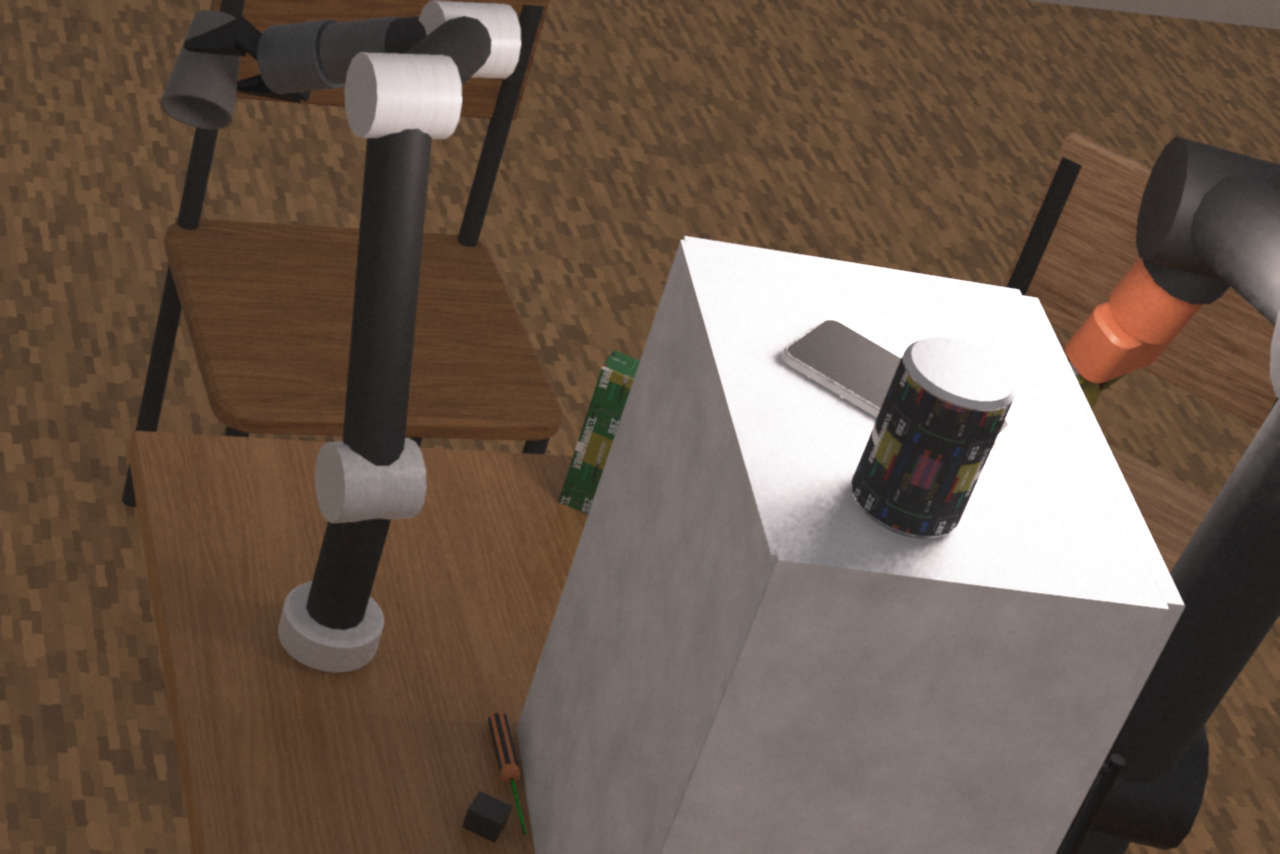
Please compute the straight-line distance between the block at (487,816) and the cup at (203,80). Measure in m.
0.74m.
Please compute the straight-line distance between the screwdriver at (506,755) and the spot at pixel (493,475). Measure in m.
0.39m.
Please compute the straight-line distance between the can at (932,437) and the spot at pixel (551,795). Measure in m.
0.55m.
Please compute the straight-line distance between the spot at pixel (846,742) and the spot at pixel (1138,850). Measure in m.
1.93m.
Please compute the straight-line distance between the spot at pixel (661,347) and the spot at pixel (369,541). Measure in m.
0.34m.
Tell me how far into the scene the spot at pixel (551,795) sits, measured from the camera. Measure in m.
1.92m.
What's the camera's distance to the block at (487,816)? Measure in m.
1.93m.
